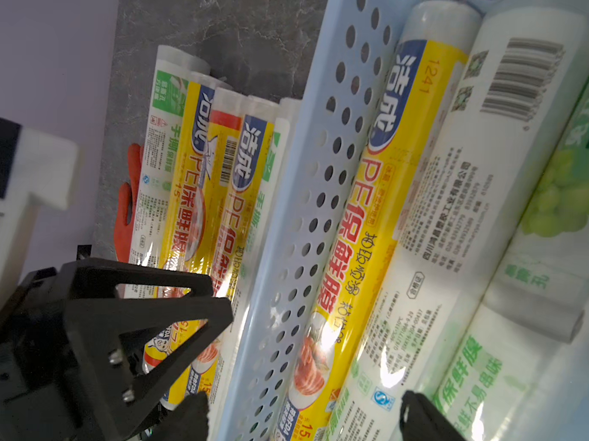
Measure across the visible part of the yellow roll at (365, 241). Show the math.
Real size ≈ 3.4 cm
Edges: (338, 232), (393, 251)
Apparent size = √((393 − 338)² + (251 − 232)²) = 58 px
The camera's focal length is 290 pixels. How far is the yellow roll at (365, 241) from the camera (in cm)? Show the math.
Depth = focal length × real size ÷ apparent size = 290 × 3.4 ÷ 58 = 17.0 cm
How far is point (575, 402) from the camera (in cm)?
11.0
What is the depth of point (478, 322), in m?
0.127
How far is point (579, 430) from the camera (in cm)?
14.2
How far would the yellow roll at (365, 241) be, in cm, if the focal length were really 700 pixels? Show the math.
Depth = focal length × real size ÷ apparent size = 700 × 3.4 ÷ 58 = 41.0 cm
